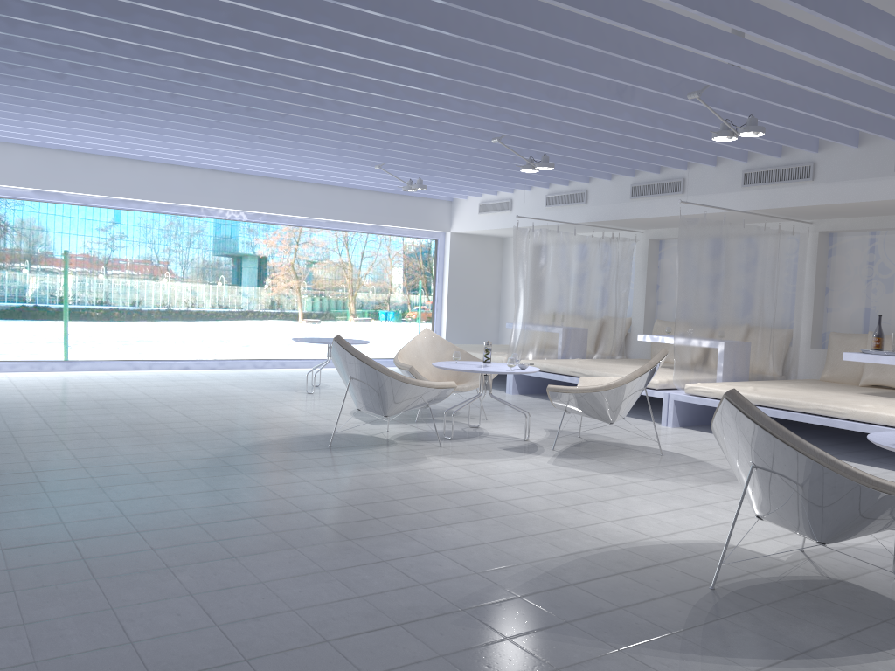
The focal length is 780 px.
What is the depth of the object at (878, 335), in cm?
632.2
